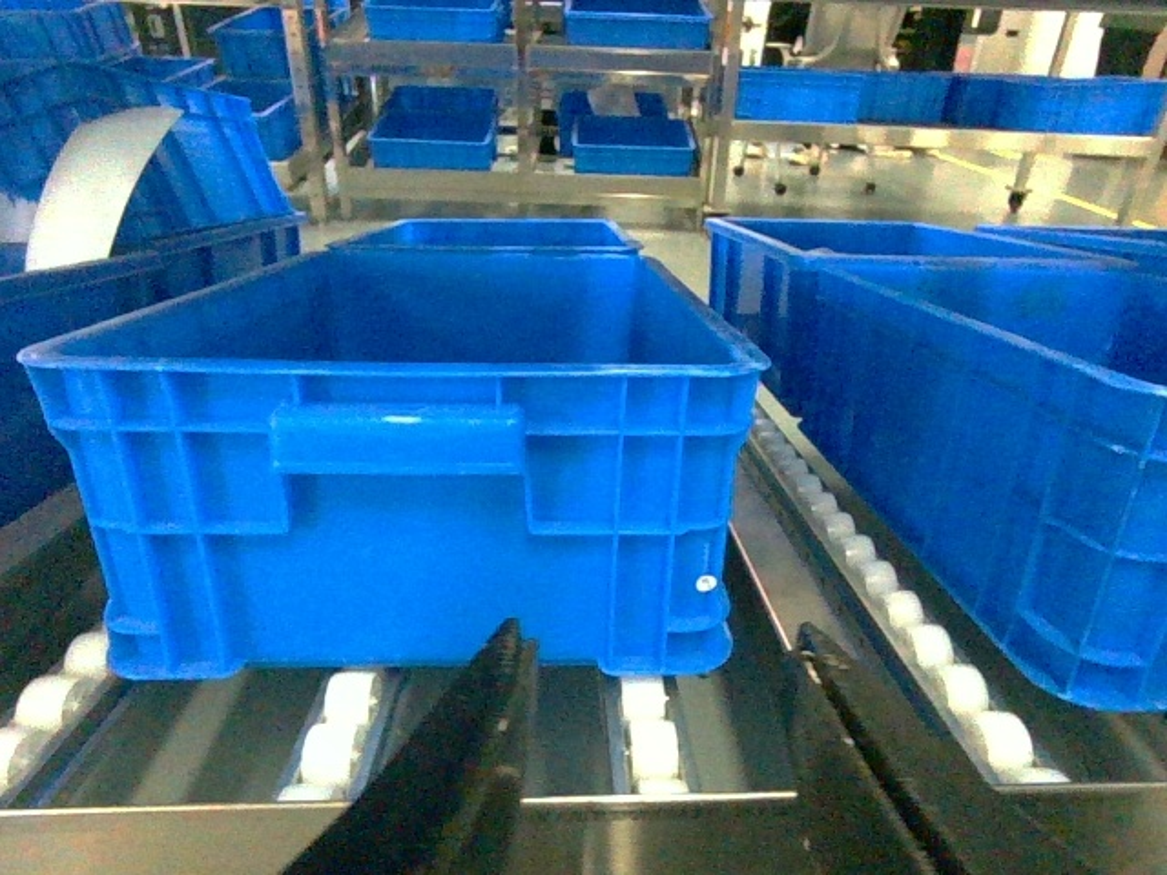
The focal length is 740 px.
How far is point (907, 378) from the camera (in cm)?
50.7
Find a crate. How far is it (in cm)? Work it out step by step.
Pixel: (392, 474)
Opposite edges: (74, 465), (734, 460)
Span in pixels = sqrt((734 - 74)^2 + (465 - 460)^2) = 660 px
Physical span: about 29.1 cm
Depth = focal length * physical span / span in pixels = 740 * 29.1 / 660 = 32.6 cm
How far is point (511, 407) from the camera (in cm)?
30.7
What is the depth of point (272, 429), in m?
0.30
